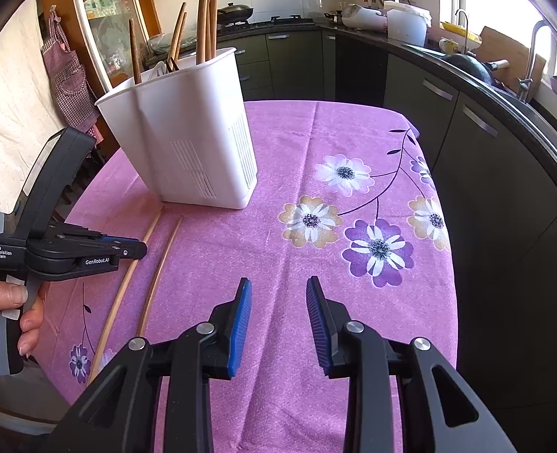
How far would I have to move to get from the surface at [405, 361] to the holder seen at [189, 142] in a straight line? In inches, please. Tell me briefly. My estimate is 8.0 inches.
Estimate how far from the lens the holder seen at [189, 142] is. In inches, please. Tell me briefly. It's roughly 6.8 inches from the lens.
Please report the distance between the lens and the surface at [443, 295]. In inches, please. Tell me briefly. I'd estimate 6.4 inches.
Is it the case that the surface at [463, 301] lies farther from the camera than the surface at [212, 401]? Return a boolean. true
